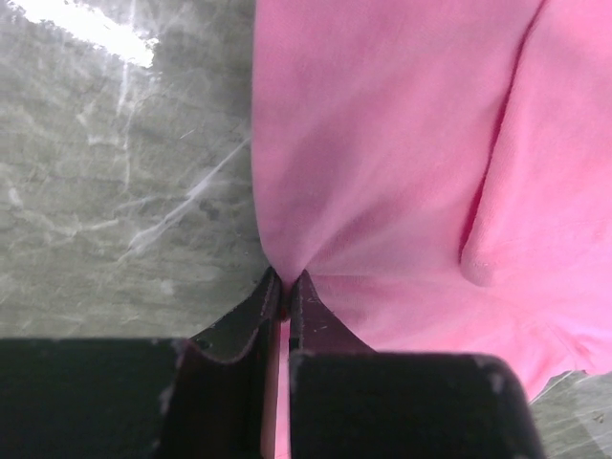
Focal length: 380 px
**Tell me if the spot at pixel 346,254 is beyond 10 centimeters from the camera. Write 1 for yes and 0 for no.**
1

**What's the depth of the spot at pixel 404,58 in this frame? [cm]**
10.8

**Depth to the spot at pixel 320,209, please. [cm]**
13.3

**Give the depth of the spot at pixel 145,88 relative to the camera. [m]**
0.103

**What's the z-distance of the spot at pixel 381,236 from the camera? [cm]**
14.3

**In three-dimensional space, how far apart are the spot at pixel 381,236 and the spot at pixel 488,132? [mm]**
52

